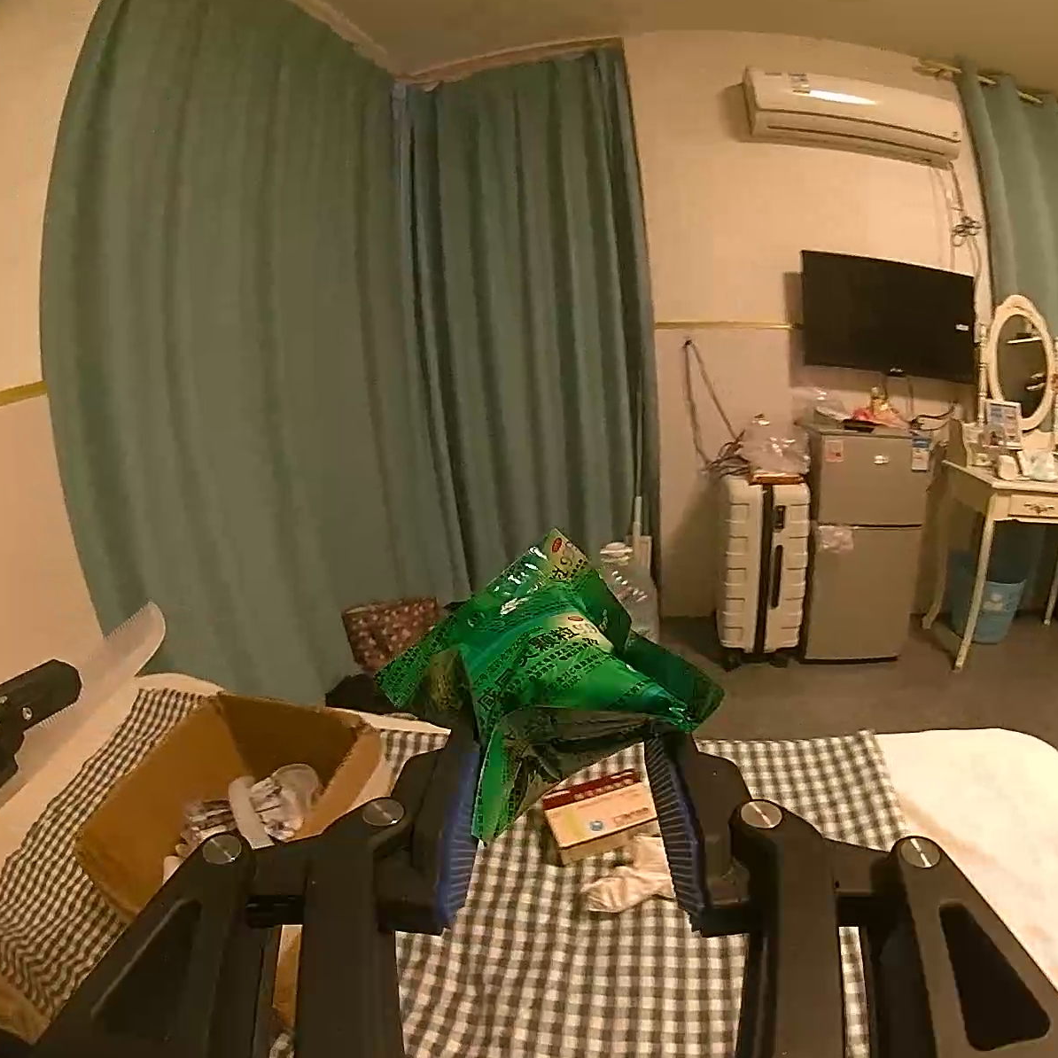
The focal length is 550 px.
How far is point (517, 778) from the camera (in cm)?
11.0
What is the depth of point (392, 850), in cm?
6.8
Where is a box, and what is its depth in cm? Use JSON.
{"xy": [598, 815], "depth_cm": 48.0}
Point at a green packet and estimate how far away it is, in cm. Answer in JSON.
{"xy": [549, 671], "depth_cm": 10.6}
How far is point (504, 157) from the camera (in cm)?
170.9
